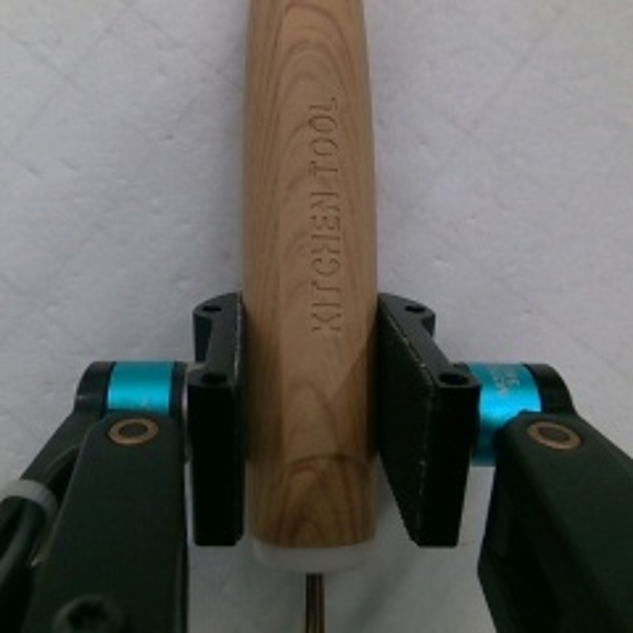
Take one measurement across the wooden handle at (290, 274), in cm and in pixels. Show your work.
Real size ≈ 1.9 cm
Endpoints: (243, 274), (375, 274)
Size in pixels = 375 − 243 = 132 px
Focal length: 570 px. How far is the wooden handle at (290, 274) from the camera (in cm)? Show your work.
Depth = focal length × real size / size in pixels = 570 × 1.9 / 132 = 8.2 cm
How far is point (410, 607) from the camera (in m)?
0.106
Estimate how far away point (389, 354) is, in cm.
8.0
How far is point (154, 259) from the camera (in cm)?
11.3
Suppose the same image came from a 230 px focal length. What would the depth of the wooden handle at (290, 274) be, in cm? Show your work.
Depth = focal length × real size / size in pixels = 230 × 1.9 / 132 = 3.3 cm
